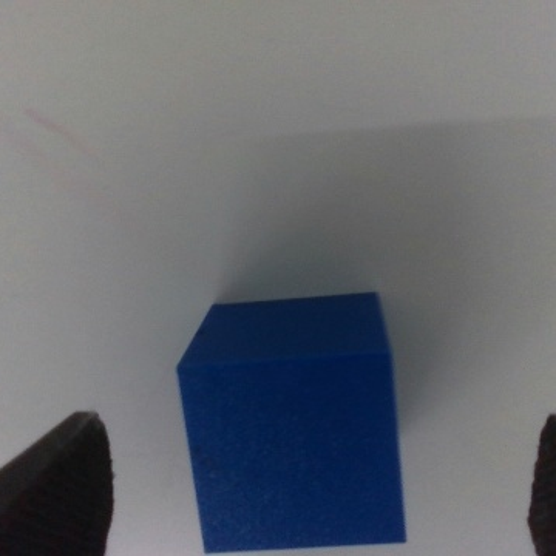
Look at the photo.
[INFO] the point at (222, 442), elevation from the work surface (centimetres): 4.9
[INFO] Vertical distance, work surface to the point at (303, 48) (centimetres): 0.0
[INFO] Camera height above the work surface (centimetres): 19.8
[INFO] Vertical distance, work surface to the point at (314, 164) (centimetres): 0.0
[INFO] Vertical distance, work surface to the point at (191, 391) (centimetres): 4.9
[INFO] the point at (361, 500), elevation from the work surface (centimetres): 5.0
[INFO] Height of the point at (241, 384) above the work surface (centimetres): 4.9
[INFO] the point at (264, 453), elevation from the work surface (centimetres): 5.0
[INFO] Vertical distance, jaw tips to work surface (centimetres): 9.0
